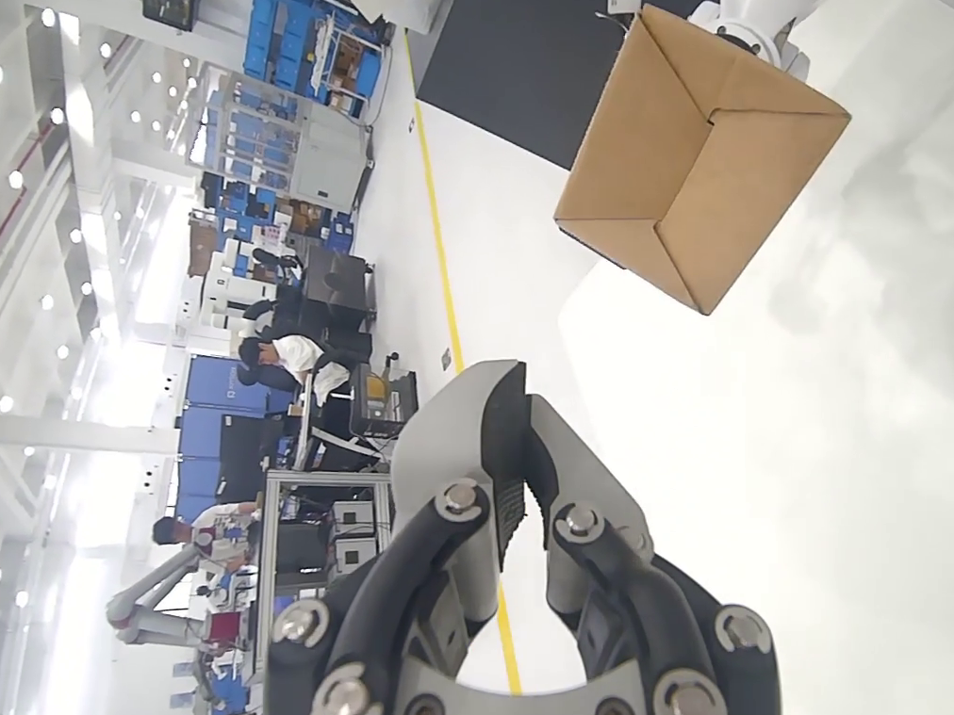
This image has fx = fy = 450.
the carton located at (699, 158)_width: 8.2cm
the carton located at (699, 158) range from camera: 16.8cm
